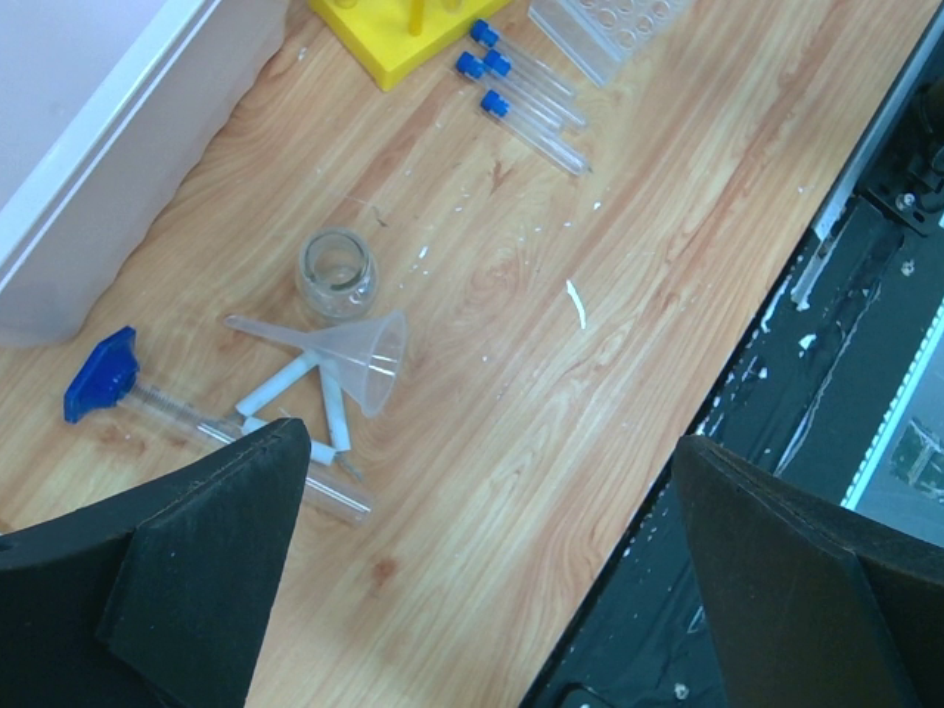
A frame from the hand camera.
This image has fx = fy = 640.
If the robot picked up the long blue-capped tube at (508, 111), it would carry it to the funnel by moving it to the left in the frame.
The vertical direction in the picture that takes the funnel to the long blue-capped tube is up.
